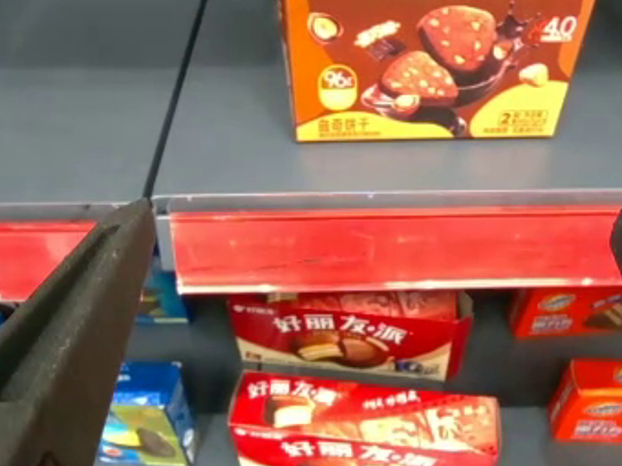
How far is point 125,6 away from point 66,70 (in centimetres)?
8.5

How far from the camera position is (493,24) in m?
0.26

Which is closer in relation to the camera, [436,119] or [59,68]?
[436,119]

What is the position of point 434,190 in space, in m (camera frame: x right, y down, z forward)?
(0.059, -0.020, 0.282)

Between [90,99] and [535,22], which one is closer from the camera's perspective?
[535,22]

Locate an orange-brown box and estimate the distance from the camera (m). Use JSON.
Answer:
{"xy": [449, 13], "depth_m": 0.258}

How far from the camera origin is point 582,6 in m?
0.25

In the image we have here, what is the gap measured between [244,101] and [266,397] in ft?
0.98

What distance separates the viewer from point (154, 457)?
1.973 ft

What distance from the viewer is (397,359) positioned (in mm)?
635

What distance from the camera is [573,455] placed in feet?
1.90

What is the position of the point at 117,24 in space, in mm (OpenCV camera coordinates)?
(-132, -144, 420)

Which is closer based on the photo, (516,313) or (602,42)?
(602,42)

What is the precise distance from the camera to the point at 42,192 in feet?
0.98

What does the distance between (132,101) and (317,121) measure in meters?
0.12

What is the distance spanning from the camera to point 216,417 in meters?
0.65

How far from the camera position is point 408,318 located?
0.59 m

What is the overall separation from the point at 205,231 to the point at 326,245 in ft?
0.19
